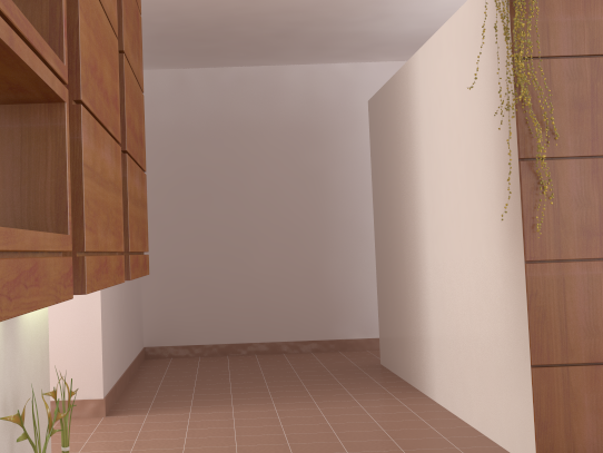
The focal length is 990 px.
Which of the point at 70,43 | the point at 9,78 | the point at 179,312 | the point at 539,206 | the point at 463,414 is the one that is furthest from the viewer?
the point at 179,312

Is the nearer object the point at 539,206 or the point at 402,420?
the point at 539,206

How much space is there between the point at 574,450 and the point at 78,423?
2615 millimetres

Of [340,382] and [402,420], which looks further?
[340,382]

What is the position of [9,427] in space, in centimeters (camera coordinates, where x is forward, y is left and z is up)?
(303, 90, -62)

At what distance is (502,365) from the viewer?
432 centimetres

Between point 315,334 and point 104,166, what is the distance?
6121 mm

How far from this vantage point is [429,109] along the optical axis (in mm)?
5468

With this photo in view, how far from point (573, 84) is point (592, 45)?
6.9 inches

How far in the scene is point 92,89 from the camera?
7.82ft

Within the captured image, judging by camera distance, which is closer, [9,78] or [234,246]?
[9,78]

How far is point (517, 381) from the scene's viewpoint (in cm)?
410

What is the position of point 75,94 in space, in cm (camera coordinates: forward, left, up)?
(217, 51, 30)

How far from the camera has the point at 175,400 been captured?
6002 mm

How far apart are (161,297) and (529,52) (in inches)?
203

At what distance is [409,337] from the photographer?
250 inches

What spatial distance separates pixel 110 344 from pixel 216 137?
3063 mm

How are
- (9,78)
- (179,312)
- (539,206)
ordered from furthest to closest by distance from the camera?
(179,312)
(539,206)
(9,78)

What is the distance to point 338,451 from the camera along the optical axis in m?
4.37

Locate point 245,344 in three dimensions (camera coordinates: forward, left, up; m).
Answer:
(8.50, 0.49, -1.01)

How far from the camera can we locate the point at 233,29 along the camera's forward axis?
711 cm

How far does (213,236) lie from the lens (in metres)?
8.51

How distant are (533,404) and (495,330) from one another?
53cm
